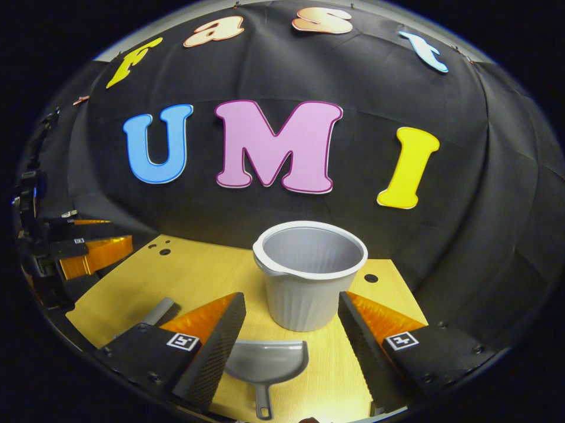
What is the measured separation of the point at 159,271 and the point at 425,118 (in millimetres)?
1059

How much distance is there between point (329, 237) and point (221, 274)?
0.401m

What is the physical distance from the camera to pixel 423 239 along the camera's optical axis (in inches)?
22.49

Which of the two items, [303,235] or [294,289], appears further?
[303,235]

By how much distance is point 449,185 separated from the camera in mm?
448

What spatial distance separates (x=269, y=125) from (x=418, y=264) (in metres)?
0.818

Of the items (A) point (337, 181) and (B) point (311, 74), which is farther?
(A) point (337, 181)

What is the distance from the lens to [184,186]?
60.7 cm

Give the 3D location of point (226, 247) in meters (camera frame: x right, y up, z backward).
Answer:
(-0.242, -0.175, -0.770)

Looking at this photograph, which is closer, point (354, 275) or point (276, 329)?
point (354, 275)

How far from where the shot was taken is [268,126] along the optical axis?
0.460 m

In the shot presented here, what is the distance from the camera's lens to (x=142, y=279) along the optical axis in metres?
0.502

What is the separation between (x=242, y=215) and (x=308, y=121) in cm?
40.3

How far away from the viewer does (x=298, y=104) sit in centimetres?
42.0

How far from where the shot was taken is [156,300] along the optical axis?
0.425 meters

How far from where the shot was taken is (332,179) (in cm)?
52.2

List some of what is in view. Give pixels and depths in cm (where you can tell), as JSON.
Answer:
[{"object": "dustpan", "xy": [264, 362]}, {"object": "broom", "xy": [159, 312], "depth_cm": 33.0}, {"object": "grey ribbed garbage bin", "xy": [309, 276], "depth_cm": 27.3}]

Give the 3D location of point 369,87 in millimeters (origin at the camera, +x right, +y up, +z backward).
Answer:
(225, 377, -358)
